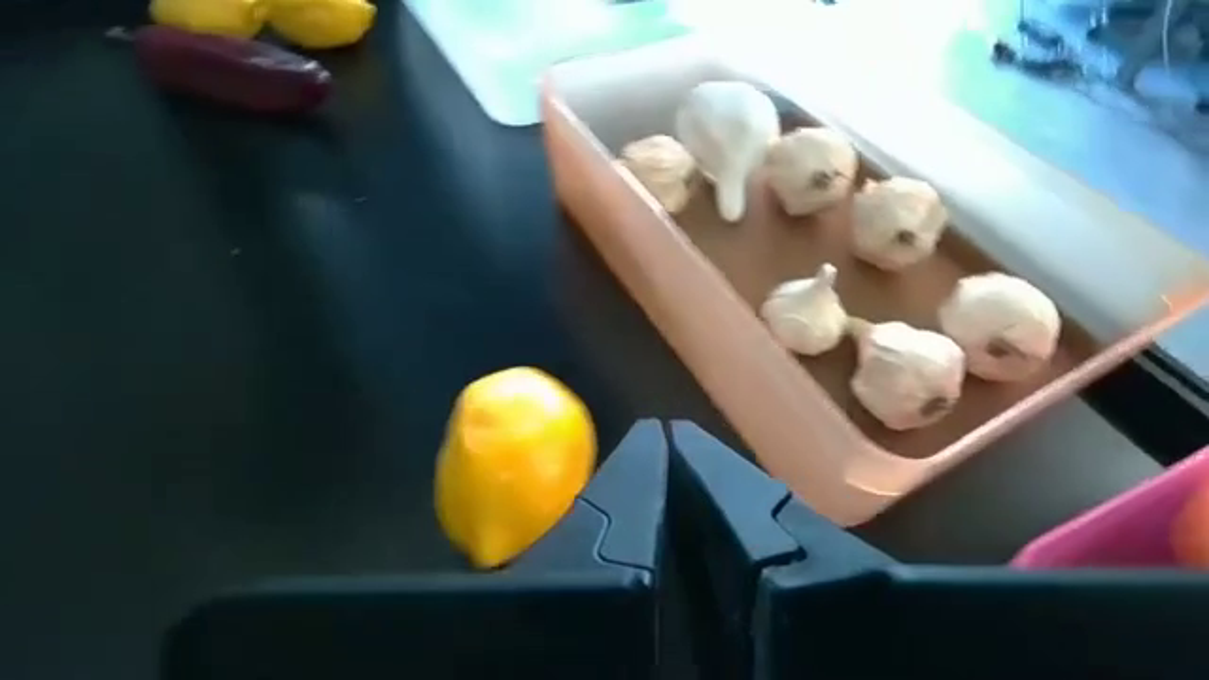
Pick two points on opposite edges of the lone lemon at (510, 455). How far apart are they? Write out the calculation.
Real span ≈ 6.0 cm
Edges: (440, 526), (573, 393)
Apparent span = √((573 - 440)² + (526 - 393)²) = 188 px
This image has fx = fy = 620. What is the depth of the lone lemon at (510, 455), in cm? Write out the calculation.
Depth = focal length × real span / apparent span = 620 × 6.0 / 188 = 19.8 cm
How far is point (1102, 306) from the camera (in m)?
0.27
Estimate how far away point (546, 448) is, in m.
0.20
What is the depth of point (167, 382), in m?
0.25
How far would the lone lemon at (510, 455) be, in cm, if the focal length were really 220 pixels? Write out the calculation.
Depth = focal length × real span / apparent span = 220 × 6.0 / 188 = 7.0 cm
